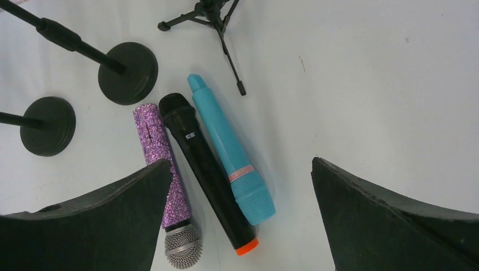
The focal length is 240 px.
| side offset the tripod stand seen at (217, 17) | Left: 32 millimeters. |
